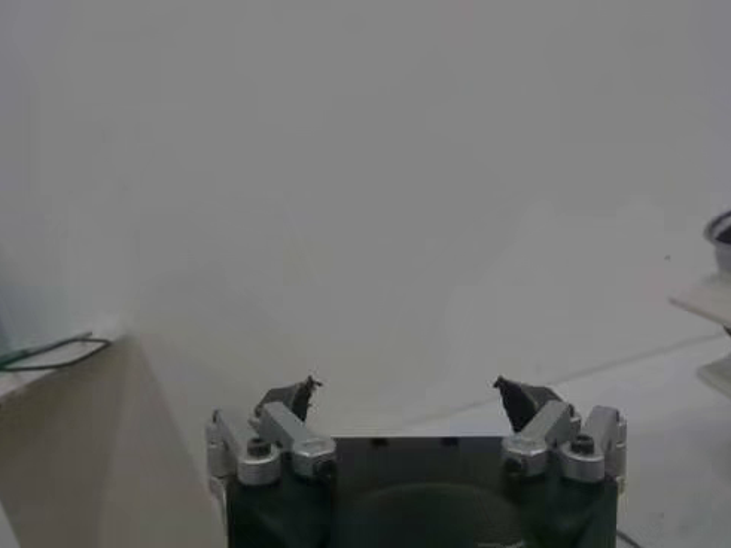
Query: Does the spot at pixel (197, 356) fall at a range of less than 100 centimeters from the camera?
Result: yep
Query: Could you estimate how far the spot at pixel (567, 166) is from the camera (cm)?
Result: 64.9 centimeters
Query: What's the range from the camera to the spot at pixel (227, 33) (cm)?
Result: 62.1 centimeters
